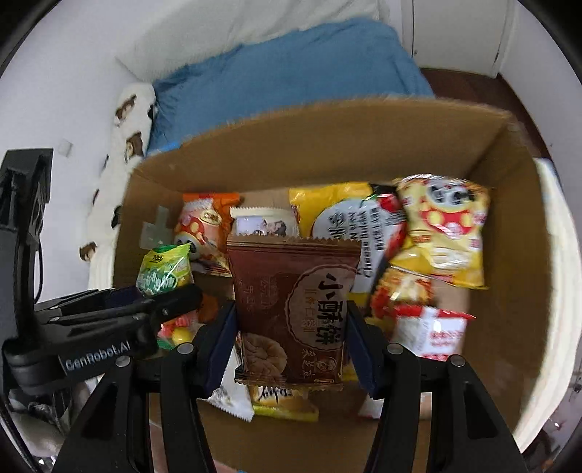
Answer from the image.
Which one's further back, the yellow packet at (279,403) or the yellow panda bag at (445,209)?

The yellow packet is farther.

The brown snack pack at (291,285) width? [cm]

5.3 centimeters wide.

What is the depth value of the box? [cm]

Roughly 12.9 centimeters.

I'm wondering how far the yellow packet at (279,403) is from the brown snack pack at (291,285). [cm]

Around 13.7 centimeters.

